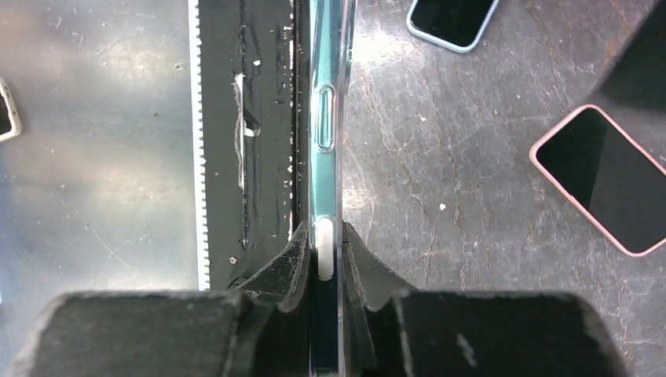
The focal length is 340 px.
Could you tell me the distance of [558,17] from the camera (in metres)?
0.328

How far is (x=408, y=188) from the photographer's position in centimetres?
37.9

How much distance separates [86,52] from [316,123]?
0.476 meters

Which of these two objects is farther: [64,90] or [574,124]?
[64,90]

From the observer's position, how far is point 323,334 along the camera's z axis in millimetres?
102

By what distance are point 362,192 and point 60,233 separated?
1.433ft

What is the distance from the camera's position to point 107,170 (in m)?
0.448

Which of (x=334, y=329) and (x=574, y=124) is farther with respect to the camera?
(x=574, y=124)

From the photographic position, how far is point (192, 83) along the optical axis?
40.8 cm

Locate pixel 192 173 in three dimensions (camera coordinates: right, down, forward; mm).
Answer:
(-175, -19, 425)

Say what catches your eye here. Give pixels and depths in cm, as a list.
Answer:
- pink-cased phone [609, 179]: 33.0 cm
- cased phone [324, 118]: 10.3 cm

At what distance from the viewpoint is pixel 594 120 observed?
0.325 meters

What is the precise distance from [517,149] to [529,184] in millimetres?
40

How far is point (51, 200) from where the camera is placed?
473mm

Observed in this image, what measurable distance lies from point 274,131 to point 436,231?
0.218 meters

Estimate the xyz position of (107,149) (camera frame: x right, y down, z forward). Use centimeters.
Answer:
(-29.7, -5.2, 44.4)

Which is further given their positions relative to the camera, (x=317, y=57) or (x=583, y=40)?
(x=583, y=40)

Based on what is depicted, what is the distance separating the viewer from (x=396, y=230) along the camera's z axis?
388mm
